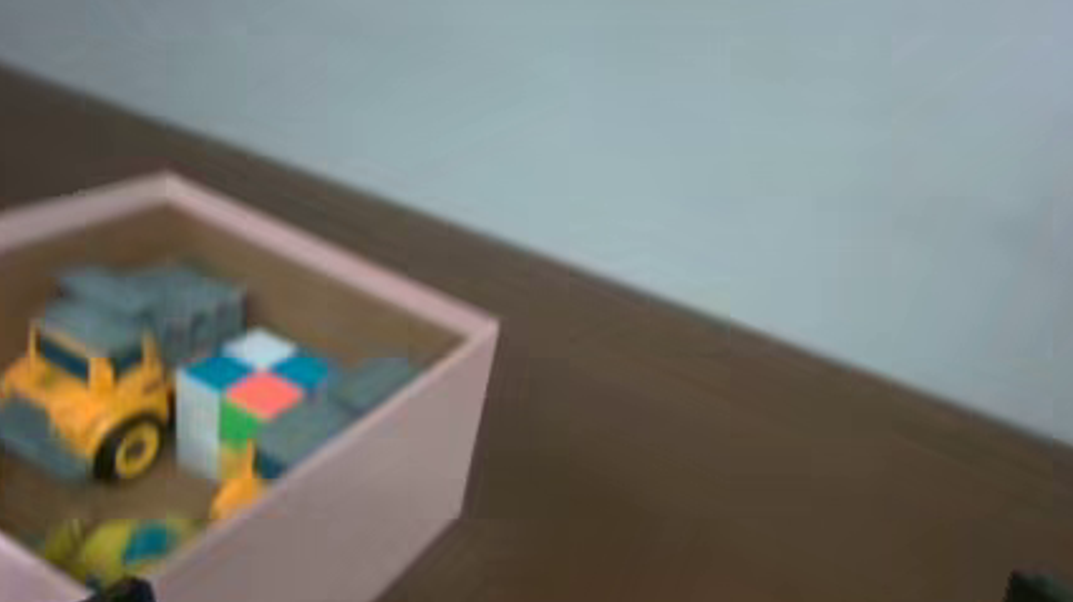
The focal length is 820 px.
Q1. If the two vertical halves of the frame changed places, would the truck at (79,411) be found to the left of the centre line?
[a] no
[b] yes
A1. a

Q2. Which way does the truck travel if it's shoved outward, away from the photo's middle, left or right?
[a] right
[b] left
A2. b

